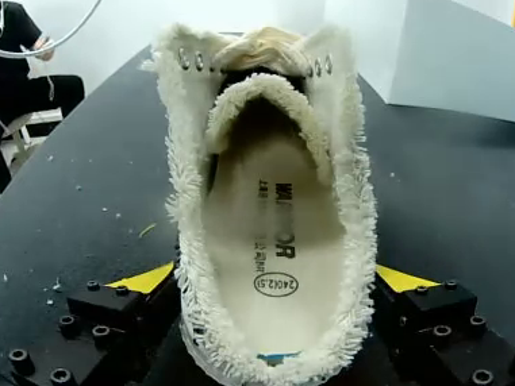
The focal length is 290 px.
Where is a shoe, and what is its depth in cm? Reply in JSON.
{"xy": [277, 313], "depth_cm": 9.3}
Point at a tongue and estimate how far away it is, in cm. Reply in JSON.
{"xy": [271, 88], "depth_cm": 11.9}
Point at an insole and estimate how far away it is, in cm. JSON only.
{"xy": [271, 220], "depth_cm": 13.0}
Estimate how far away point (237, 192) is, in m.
0.138
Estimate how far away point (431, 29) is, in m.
0.253
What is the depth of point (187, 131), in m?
0.105
